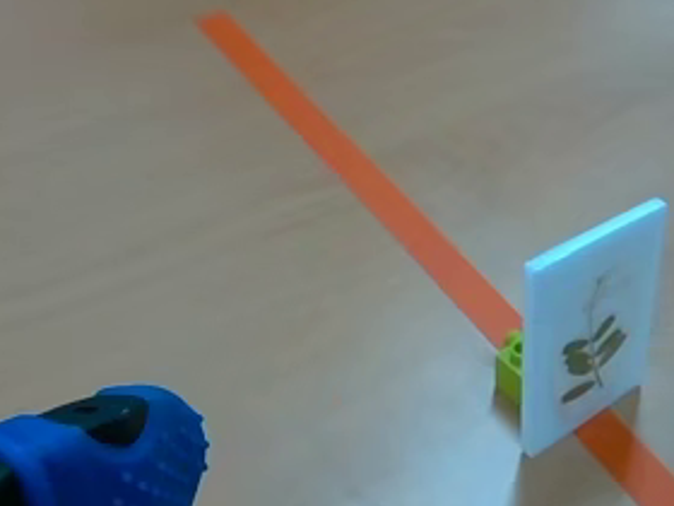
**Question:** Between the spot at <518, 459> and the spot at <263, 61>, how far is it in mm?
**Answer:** 297 millimetres

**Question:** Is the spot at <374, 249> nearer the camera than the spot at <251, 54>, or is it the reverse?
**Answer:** the spot at <374, 249>

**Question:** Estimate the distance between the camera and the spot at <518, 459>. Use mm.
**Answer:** 353 millimetres

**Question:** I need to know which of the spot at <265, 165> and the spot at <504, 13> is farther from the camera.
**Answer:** the spot at <504, 13>

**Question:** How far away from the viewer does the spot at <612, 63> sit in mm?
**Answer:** 542 millimetres

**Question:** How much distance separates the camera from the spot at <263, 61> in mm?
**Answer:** 561 millimetres

